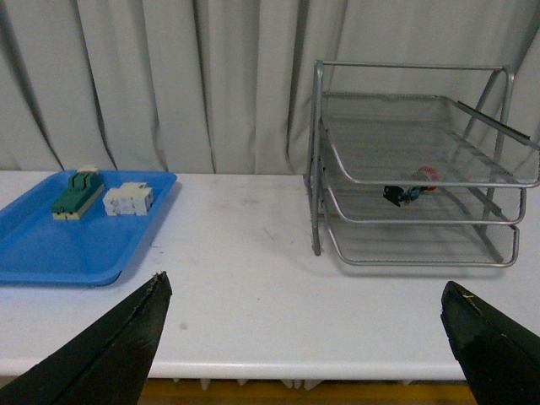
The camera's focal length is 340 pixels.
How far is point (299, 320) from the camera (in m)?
0.412
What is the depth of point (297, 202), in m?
0.663
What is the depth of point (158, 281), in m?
0.093
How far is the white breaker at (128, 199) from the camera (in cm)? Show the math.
True size ≈ 8.5 cm
Opposite edges: (103, 199), (153, 199)
Size in pixels = 153 - 103 = 50 px
Depth = focal length * true size / size in pixels = 340 * 8.5 / 50 = 57.8 cm
